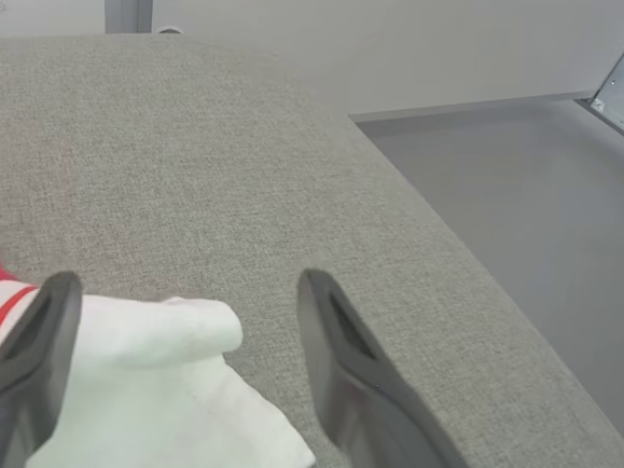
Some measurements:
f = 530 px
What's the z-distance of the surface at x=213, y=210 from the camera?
25.2 cm
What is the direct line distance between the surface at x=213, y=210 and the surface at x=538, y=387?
15.5 cm
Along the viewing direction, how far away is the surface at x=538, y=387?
25.2 cm
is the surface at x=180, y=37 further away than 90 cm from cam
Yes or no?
No
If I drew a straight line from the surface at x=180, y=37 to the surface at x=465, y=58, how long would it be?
57.3 cm
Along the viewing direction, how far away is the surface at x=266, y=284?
23.2 cm
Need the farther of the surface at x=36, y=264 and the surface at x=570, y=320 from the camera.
The surface at x=570, y=320
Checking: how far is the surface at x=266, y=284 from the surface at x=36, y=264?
9.6 cm
